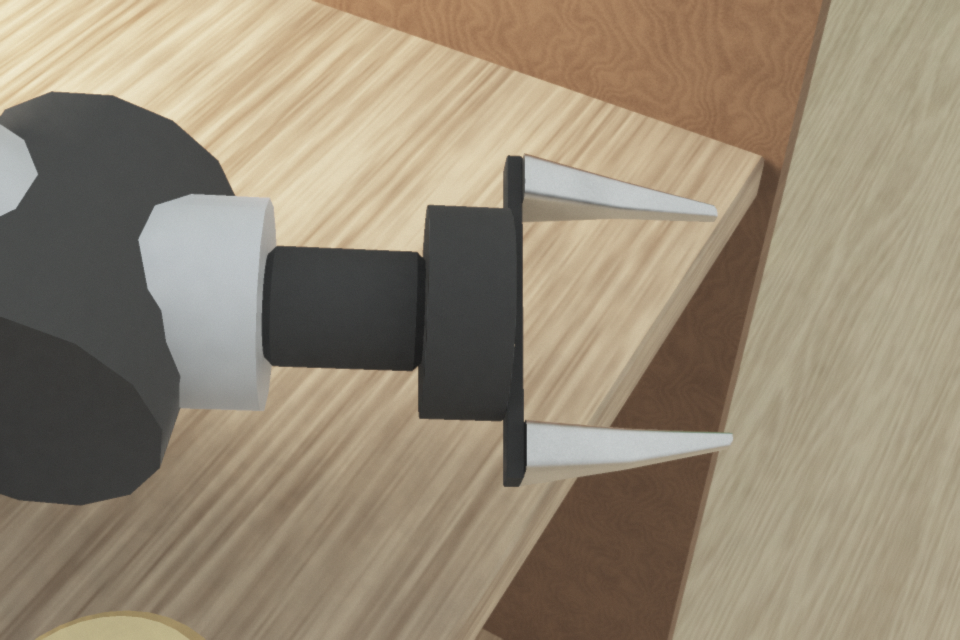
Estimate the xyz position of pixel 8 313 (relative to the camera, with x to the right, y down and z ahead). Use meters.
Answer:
(-0.139, -0.002, 0.366)

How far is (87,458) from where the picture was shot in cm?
41.3

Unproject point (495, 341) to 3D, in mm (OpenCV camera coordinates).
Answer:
(5, 7, 411)

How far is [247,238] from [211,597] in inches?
6.20

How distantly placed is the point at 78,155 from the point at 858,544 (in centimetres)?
105.7

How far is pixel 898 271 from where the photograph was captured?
5.111ft

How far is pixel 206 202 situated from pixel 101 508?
0.16 meters

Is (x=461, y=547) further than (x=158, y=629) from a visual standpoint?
Yes

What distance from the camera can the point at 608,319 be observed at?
58.8cm

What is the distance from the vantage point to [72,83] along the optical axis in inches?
27.96

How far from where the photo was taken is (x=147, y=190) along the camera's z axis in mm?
418

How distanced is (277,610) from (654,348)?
226mm

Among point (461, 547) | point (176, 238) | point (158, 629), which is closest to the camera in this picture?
point (158, 629)

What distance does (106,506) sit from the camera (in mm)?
514

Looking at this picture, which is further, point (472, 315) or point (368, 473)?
point (368, 473)

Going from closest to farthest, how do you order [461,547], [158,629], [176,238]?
[158,629]
[176,238]
[461,547]

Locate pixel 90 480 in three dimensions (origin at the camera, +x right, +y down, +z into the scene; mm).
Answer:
(-133, 55, 423)

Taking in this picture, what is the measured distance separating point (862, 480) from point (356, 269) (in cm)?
103.7

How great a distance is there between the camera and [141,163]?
42.3cm

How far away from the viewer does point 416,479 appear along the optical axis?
0.53 m

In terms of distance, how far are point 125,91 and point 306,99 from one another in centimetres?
10.4

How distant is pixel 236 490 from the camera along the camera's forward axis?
520 mm

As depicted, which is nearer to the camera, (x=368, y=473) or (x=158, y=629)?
(x=158, y=629)
